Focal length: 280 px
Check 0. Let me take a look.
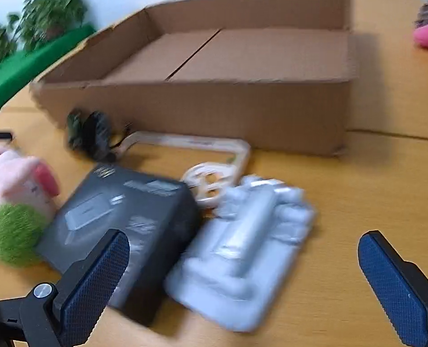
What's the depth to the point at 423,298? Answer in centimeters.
6 centimetres.

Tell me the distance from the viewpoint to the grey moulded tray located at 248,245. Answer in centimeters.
17 centimetres.

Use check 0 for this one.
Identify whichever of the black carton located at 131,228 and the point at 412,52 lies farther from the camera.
The point at 412,52.

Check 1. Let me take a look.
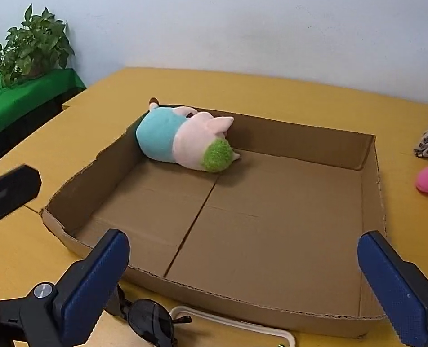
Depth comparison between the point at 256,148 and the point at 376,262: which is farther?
The point at 256,148.

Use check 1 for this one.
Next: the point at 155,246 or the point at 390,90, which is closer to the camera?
The point at 155,246.

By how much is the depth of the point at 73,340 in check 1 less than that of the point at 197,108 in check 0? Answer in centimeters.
17 centimetres.

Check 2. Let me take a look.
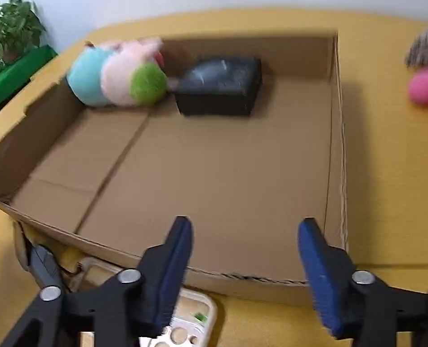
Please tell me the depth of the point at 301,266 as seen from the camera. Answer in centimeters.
22 centimetres.

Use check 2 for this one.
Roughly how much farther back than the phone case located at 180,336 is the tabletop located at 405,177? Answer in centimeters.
5 centimetres.

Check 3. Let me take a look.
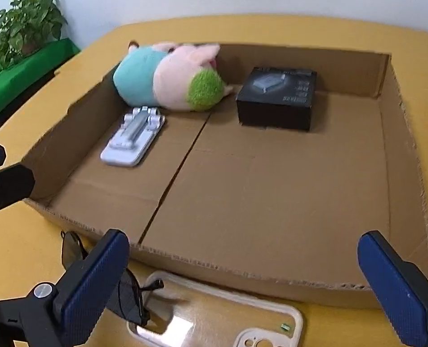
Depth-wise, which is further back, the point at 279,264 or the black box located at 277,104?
The black box located at 277,104.

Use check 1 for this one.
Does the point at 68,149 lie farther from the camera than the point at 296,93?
No.

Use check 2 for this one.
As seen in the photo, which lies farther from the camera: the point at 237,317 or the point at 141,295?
The point at 237,317.

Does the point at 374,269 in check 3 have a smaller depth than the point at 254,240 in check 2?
Yes.

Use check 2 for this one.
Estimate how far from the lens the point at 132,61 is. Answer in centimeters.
37 centimetres.

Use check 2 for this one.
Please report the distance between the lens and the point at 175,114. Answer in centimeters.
40 centimetres.

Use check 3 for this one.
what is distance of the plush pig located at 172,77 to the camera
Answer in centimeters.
37 centimetres.

